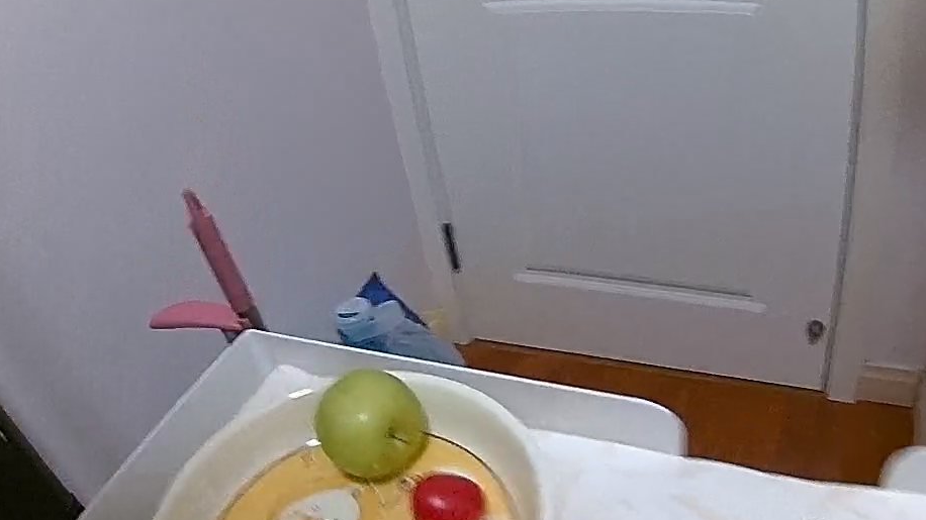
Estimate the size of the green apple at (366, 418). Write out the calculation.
Real size ≈ 5.6 cm
Endpoints: (337, 381), (405, 466)
Size in the image = √((405 − 337)² + (466 − 381)²) = 109 px
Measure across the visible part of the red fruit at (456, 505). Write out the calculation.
Real size ≈ 3.5 cm
Endpoints: (411, 505), (484, 505)
Size in the image = 484 − 411 = 73 px
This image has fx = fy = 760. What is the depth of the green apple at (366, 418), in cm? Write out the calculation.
Depth = focal length × real size / size in the image = 760 × 5.6 / 109 = 39.0 cm
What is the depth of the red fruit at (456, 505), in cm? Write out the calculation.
Depth = focal length × real size / size in the image = 760 × 3.5 / 73 = 36.4 cm
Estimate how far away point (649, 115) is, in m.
1.210
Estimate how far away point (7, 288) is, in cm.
68.5
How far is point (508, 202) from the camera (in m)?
1.423
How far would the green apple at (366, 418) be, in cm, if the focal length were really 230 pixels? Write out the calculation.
Depth = focal length × real size / size in the image = 230 × 5.6 / 109 = 11.8 cm
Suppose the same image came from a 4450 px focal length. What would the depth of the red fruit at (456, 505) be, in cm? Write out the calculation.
Depth = focal length × real size / size in the image = 4450 × 3.5 / 73 = 213.4 cm
